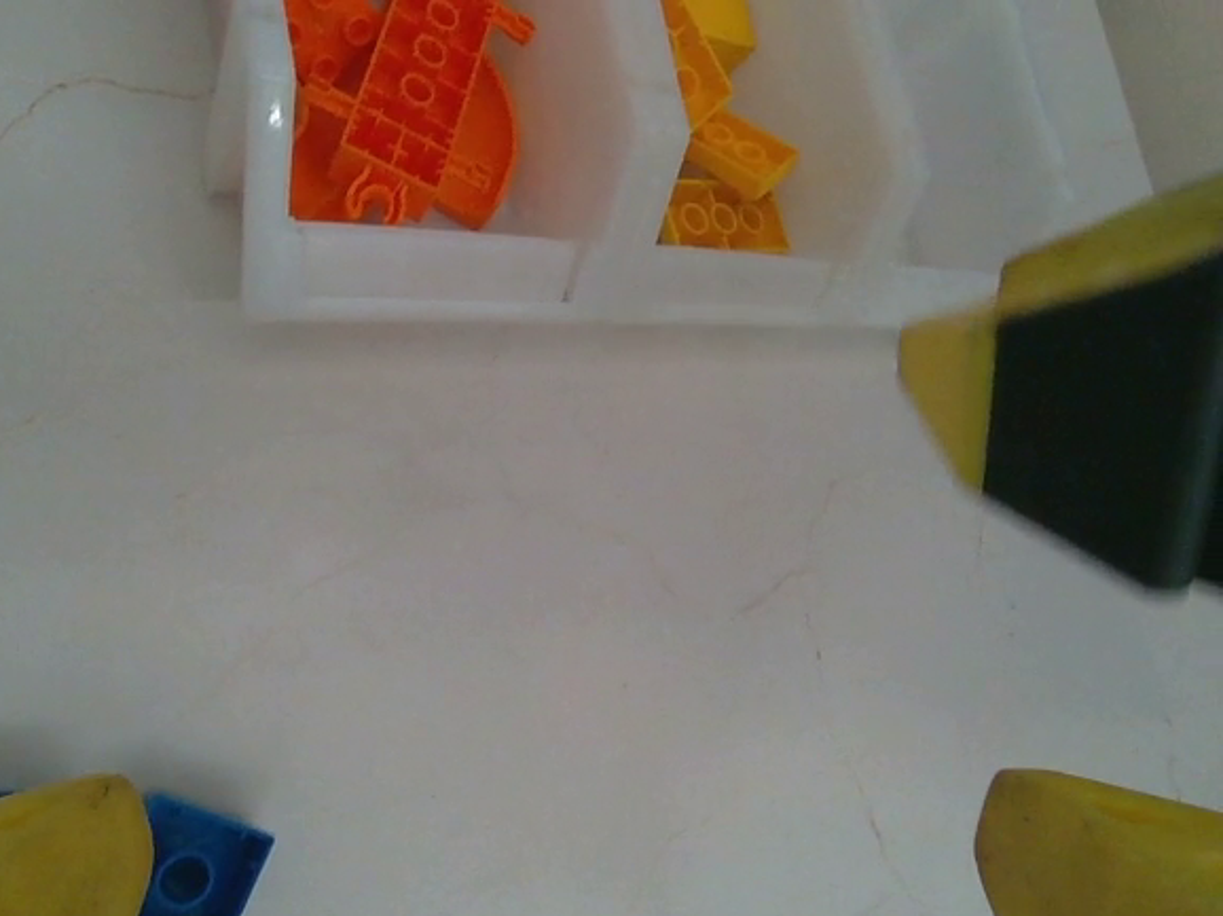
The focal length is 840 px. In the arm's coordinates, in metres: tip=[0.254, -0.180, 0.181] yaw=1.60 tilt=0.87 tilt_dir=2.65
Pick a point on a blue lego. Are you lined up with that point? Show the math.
Blue lego: at (210, 855)
Going straight down, the gripper lands at: (260, 776)
Error right in the picture ~ -0.015 m
Error up in the picture ~ -0.019 m
Picture right, in the arm's axes = (cos(yaw), sin(yaw)) = (cos(1.60), sin(1.60)) = (-0.029, 1.000)
Picture up, in the arm's axes = (-sin(yaw), cos(yaw)) = (-1.000, -0.029)
Move = error right * picture right + error up * picture up = -0.015 * (-0.029, 1.000) + (-0.019) * (-1.000, -0.029) = (0.019, -0.014) m
New position = tip + move = (0.254, -0.180) + (0.019, -0.014) = (0.273, -0.194) m
Length of the move = sqrt(0.019**2 + (-0.014)**2) = 0.024 m
Lined up (within 0.02 m)? 0.024 >= 0.02, so no
